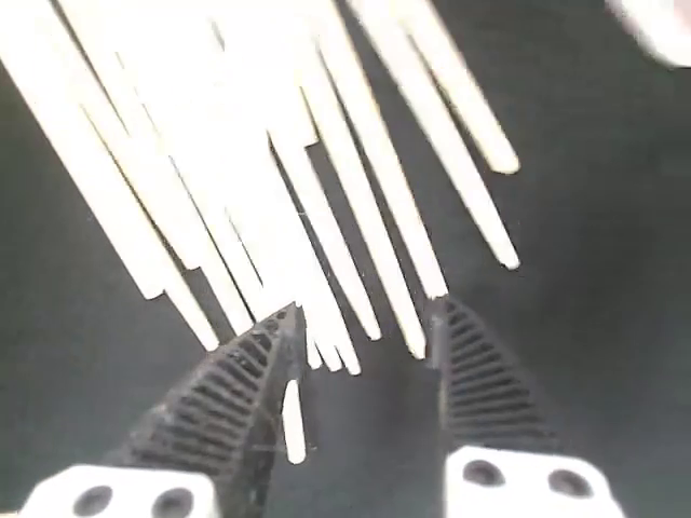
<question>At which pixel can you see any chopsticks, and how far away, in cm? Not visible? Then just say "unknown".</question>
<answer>column 249, row 127, 14.5 centimetres</answer>
